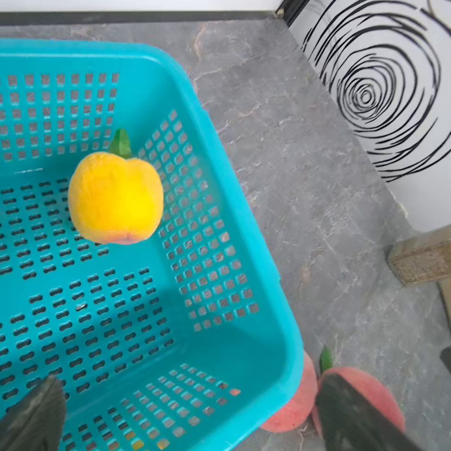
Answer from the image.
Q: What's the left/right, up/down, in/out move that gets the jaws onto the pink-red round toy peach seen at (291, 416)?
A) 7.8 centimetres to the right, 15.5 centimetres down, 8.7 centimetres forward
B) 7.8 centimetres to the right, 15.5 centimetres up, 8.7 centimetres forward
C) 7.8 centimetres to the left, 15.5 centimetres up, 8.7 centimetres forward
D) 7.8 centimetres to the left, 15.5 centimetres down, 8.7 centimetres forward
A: A
